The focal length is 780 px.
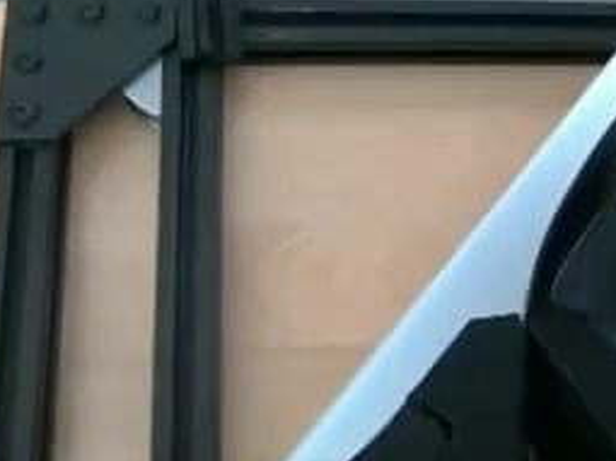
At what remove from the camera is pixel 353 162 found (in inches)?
12.41

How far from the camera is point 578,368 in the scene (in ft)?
0.260

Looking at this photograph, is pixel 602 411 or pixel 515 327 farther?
pixel 515 327

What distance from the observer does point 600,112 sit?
16.5cm

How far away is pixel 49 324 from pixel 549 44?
0.217m

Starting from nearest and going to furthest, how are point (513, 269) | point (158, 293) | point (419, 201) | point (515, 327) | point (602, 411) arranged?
point (602, 411)
point (515, 327)
point (513, 269)
point (158, 293)
point (419, 201)

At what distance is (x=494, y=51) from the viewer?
320 millimetres

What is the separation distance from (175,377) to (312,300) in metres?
0.058

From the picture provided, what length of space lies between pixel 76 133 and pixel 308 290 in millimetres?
103

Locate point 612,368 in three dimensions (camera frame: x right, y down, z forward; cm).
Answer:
(3.2, 1.5, 7.9)

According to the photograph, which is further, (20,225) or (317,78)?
(317,78)

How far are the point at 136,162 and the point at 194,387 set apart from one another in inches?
3.43

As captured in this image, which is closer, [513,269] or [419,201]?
[513,269]

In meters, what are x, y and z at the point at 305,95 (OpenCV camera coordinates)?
(0.000, -0.056, 0.324)

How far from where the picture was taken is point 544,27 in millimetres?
311

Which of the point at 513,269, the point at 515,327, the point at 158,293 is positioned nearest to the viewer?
the point at 515,327

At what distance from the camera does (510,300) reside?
153 mm

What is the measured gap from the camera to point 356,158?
31.6 cm

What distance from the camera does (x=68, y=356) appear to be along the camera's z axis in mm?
287

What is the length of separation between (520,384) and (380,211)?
0.233 m

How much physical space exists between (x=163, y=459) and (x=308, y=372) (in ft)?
0.189

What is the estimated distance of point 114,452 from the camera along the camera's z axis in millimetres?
277

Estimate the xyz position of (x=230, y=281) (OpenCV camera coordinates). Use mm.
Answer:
(-27, 18, 299)
